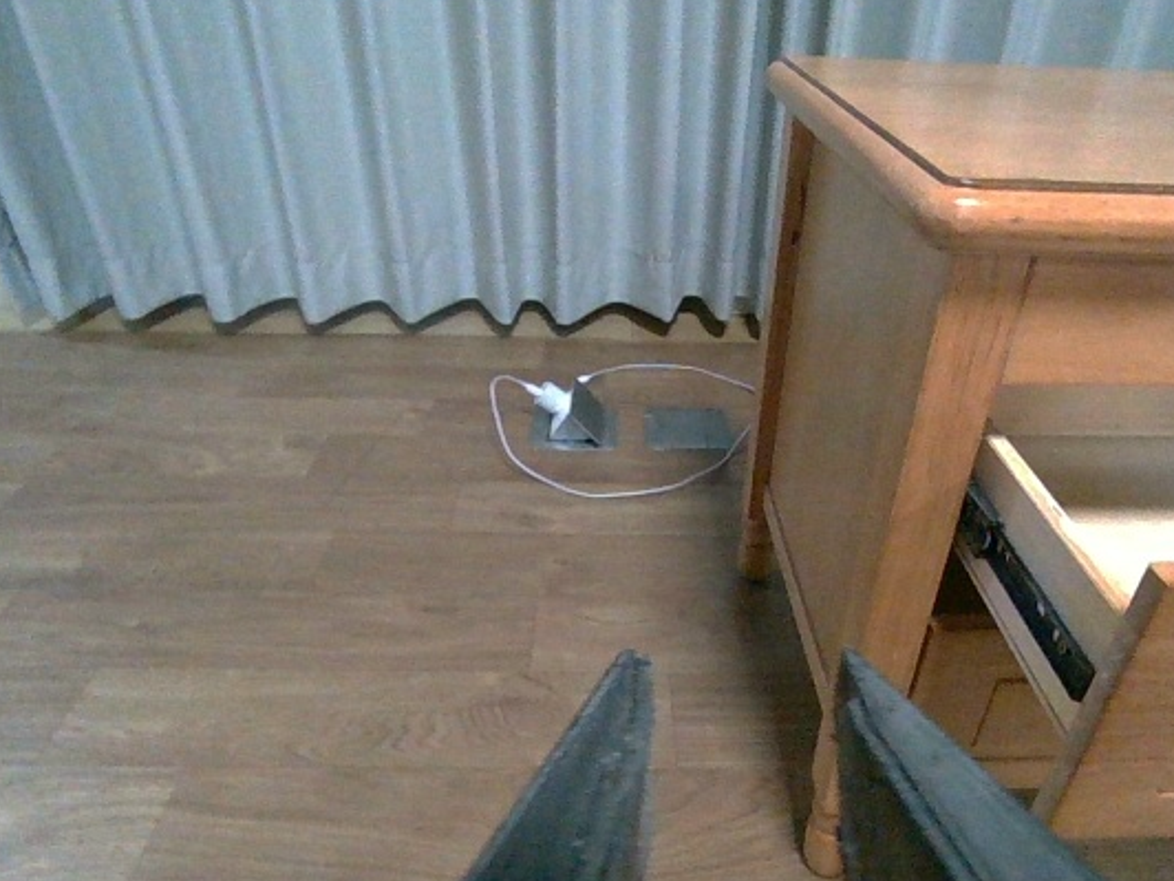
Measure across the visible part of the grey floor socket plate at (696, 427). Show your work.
Actual size ~ 12.9 cm
Edges: (643, 429), (733, 429)
Apparent size = 733 - 643 = 90 px
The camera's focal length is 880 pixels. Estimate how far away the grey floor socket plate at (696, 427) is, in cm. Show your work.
Depth = focal length * actual size / apparent size = 880 * 12.9 / 90 = 126.1 cm
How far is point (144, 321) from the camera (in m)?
1.470
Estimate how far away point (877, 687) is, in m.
0.092
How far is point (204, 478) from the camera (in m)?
1.102
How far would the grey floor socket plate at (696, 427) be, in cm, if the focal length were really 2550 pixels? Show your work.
Depth = focal length * actual size / apparent size = 2550 * 12.9 / 90 = 365.5 cm
